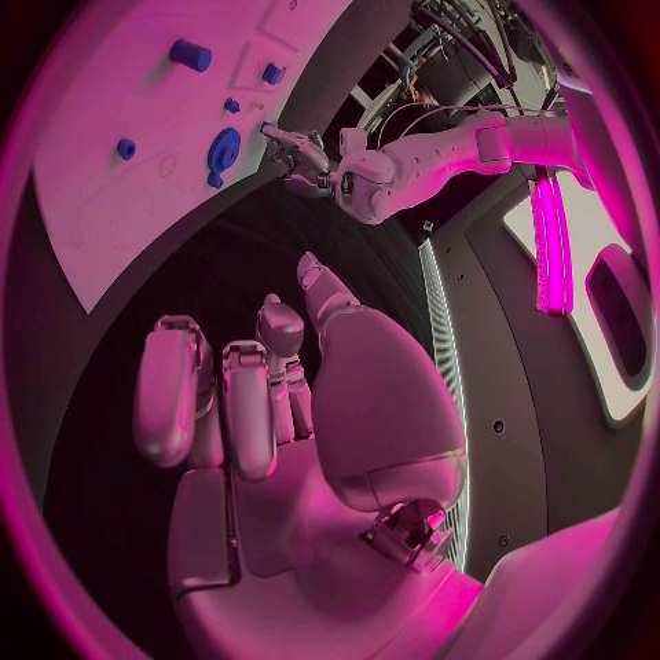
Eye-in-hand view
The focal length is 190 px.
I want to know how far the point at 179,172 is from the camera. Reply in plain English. The distance between the lens and the point at 179,172 is 15.7 cm.
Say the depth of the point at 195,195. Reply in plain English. The distance between the lens and the point at 195,195 is 21.9 cm.
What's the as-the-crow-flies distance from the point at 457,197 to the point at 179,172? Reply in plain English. The segment joining the point at 457,197 and the point at 179,172 has a length of 349.2 cm.
